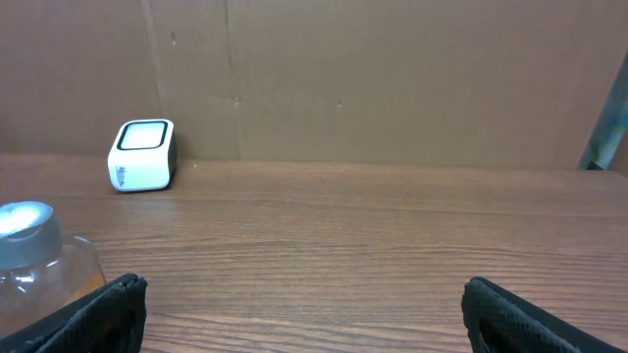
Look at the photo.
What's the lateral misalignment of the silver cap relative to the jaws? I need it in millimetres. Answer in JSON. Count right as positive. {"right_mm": -147}
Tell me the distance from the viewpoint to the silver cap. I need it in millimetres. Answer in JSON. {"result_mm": 166}
